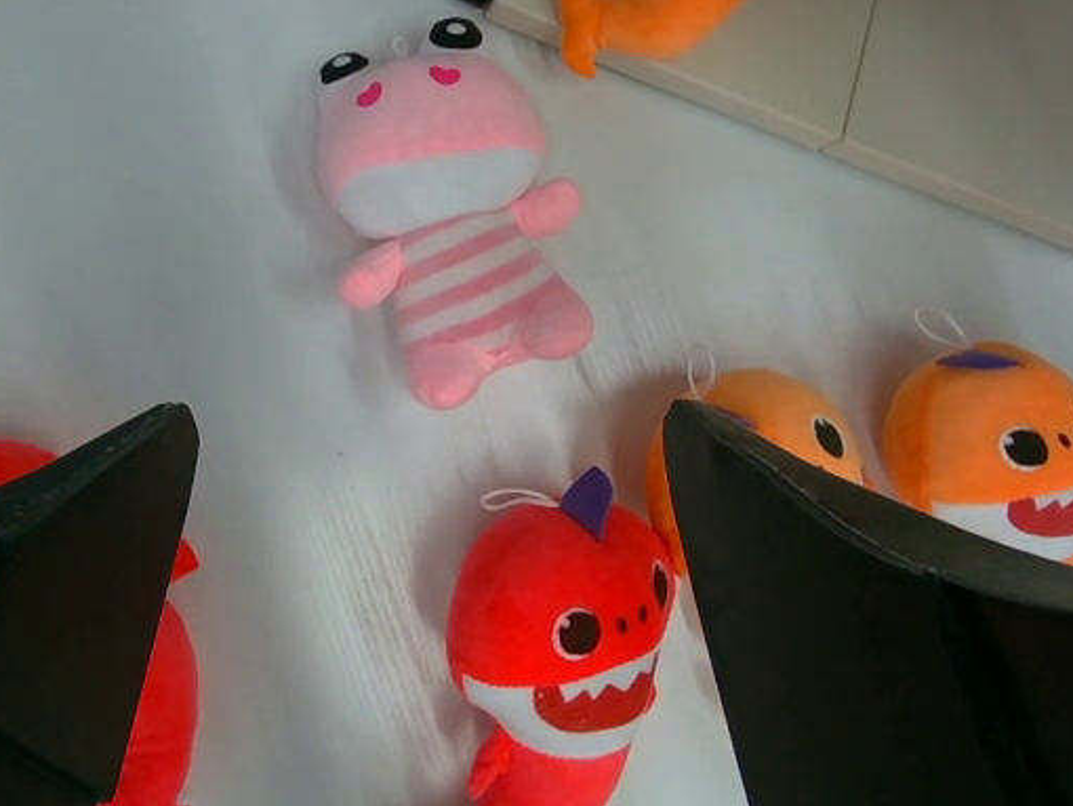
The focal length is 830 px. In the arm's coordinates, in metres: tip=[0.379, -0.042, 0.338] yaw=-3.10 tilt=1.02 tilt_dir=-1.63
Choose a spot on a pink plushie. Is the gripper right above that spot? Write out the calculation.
Pink plushie: pixel (432, 154)
Where the gripper would land: (344, 433)
Gap right in the picture ≈ 0.037 m
Gap up in the picture ≈ 0.135 m
Picture right, in the arm's axes = (cos(yaw), sin(yaw)) = (cos(-3.10), sin(-3.10)) = (-0.999, -0.042)
Picture up, in the arm's axes = (-sin(yaw), cos(yaw)) = (0.042, -0.999)
Move = gap right · picture right + gap up · picture up = 0.037 · (-0.999, -0.042) + 0.135 · (0.042, -0.999) = (-0.031, -0.136) m
Target = tip + move = (0.379, -0.042) + (-0.031, -0.136) = (0.348, -0.178) m
Length of the move = √((-0.031)² + (-0.136)²) = 0.139 m
Lined up (within 0.02 m)? 0.139 ≥ 0.02, so no
